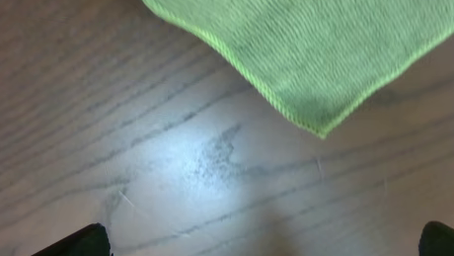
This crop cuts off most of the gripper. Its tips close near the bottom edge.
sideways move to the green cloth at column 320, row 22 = 27 mm right
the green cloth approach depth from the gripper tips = 83 mm
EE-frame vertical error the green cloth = 55 mm up
